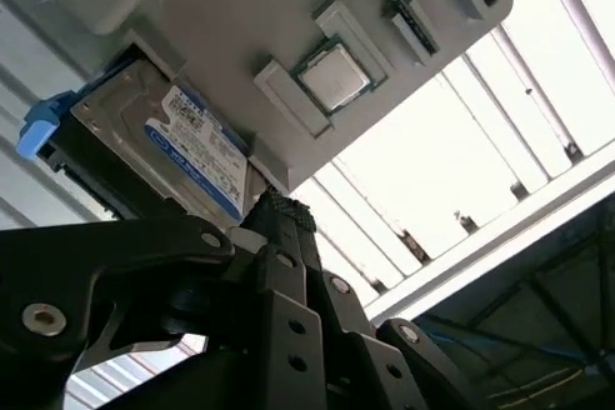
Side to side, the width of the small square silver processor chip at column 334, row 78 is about 30 millimetres.
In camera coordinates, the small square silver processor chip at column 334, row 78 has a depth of 292 millimetres.
